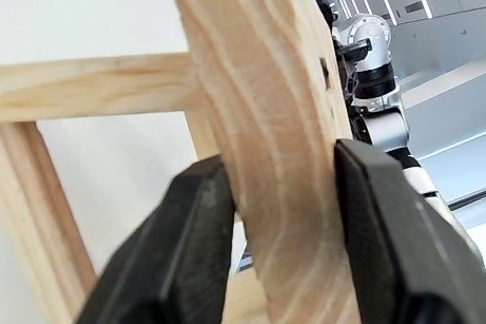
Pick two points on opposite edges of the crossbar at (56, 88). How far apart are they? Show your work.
Physical size ≈ 2.0 cm
Opposite edges: (55, 61), (59, 118)
Apparent size = √((59 - 55)² + (118 - 61)²) = 57 px
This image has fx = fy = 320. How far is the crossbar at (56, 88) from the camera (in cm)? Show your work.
Distance = focal length · physical size / apparent size = 320 · 2.0 / 57 = 11.2 cm
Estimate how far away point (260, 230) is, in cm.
8.6
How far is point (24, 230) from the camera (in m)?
0.123
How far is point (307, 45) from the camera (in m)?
0.081
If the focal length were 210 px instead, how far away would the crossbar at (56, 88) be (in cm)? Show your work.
Distance = focal length · physical size / apparent size = 210 · 2.0 / 57 = 7.4 cm
